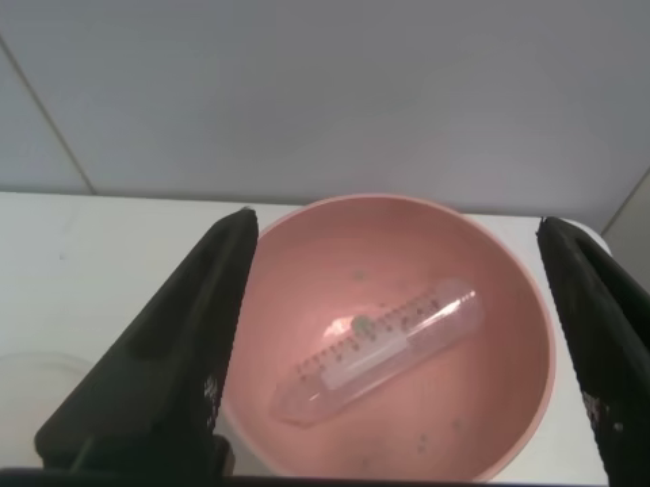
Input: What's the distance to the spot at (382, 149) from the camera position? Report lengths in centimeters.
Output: The camera is 29.2 centimeters from the spot at (382, 149).
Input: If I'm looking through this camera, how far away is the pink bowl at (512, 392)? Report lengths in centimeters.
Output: 19.2 centimeters.
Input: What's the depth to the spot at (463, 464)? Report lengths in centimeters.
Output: Roughly 17.8 centimeters.
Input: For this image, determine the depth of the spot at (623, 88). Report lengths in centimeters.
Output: Close to 24.1 centimeters.
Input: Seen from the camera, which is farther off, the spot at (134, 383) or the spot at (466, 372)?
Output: It's the spot at (466, 372).
